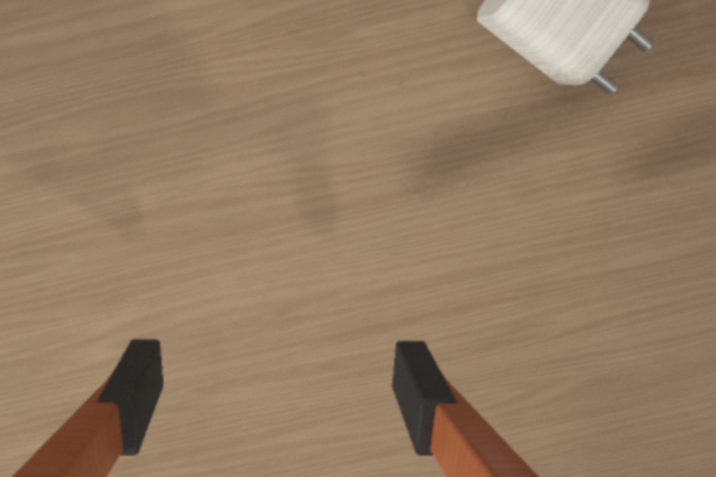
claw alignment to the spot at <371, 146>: Right: 1.6 inches, then up: 2.4 inches.
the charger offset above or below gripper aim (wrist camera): Up: 4.4 inches.
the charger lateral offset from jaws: Right: 4.0 inches.
